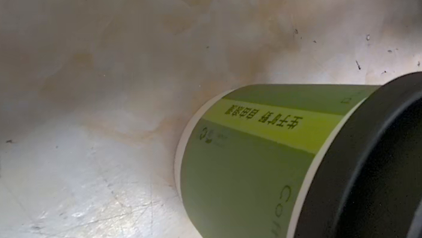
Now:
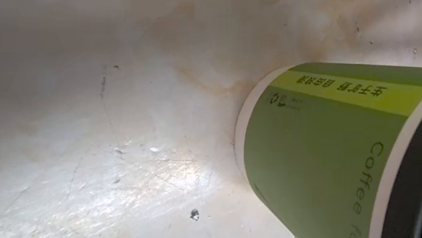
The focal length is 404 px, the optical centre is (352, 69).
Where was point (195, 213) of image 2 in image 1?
out of view
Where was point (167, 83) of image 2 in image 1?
[77, 142]
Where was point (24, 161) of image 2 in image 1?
out of view
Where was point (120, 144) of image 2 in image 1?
[35, 219]
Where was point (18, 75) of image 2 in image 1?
out of view
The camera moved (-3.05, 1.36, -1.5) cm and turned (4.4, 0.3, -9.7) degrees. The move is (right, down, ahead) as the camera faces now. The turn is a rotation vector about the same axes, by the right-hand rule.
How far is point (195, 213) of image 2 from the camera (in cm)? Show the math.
In image 1: out of view, so can't triangulate
Estimated depth ~ 17.2 cm
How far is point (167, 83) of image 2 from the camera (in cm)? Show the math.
In image 1: (77, 142)
Lens distortion: small, but non-square pixels can throw off triangulation
Estimated depth ~ 15.7 cm
